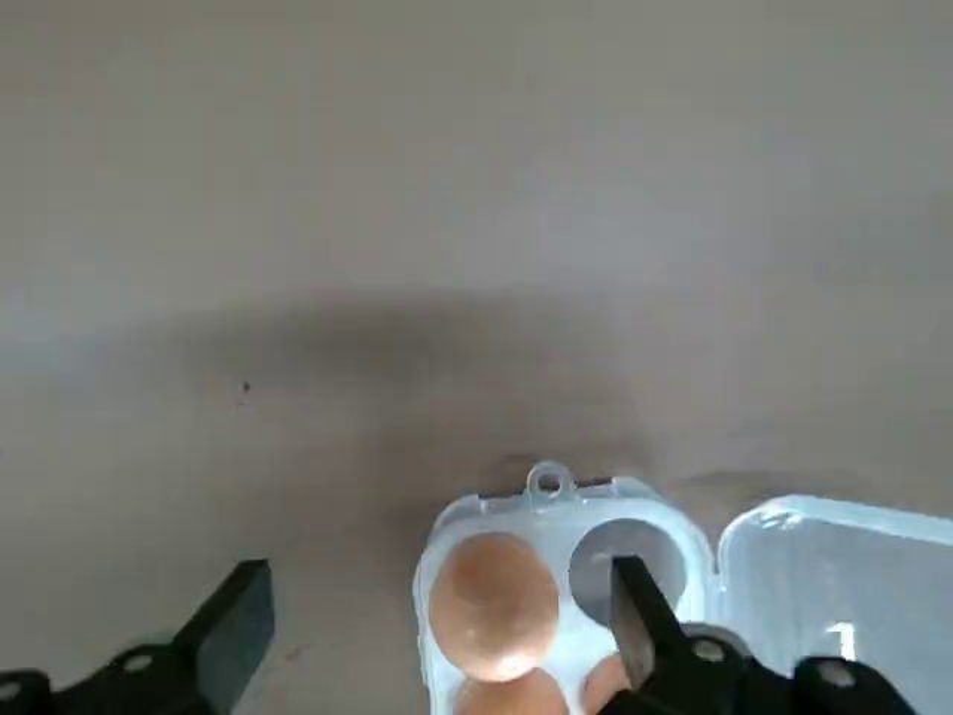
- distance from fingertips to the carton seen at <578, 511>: 6 centimeters
